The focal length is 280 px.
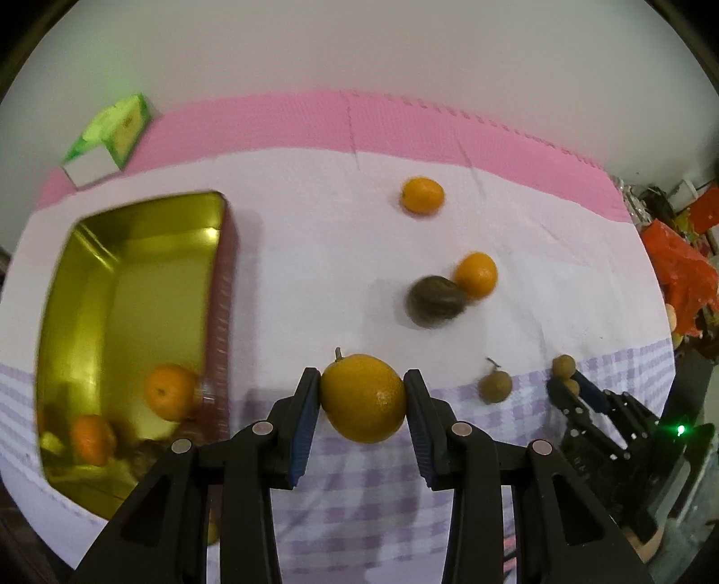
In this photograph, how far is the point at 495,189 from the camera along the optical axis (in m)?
0.29

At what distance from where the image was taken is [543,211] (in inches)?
11.63

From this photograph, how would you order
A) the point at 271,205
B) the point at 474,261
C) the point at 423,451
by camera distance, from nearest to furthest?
the point at 423,451, the point at 474,261, the point at 271,205

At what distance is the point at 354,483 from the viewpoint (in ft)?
0.53

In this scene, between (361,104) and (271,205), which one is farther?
(361,104)

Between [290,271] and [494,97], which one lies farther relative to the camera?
[494,97]

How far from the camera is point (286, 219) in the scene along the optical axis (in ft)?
0.74

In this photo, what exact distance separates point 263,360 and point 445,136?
34.9 cm

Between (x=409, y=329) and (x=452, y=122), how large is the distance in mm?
330

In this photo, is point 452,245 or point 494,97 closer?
point 452,245

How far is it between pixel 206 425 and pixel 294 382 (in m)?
0.07

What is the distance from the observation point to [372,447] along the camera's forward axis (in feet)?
0.56

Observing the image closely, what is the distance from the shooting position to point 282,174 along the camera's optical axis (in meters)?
0.25

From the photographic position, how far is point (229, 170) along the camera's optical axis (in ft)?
0.79

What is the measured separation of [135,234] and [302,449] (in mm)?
247

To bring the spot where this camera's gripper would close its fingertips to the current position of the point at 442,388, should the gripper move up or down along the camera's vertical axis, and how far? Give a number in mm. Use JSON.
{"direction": "down", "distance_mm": 28}

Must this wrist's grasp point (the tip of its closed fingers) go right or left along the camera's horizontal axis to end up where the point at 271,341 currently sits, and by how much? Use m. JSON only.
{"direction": "left", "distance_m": 0.063}

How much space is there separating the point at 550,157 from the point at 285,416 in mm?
548

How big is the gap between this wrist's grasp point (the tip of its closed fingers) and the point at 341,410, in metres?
0.03

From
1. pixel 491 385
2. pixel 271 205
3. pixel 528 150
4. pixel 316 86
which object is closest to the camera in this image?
pixel 491 385

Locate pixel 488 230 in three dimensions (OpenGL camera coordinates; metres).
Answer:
(0.133, 0.076, -0.259)

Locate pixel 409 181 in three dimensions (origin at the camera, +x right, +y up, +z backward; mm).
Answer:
(45, 112, -233)

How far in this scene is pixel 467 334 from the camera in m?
0.21

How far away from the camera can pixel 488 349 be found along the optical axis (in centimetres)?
21.2

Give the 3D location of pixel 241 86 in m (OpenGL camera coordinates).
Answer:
(-0.168, 0.309, -0.274)

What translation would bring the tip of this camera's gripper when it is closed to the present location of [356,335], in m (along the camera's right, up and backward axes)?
(-0.002, 0.012, -0.069)

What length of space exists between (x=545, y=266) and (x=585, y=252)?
11.6 centimetres
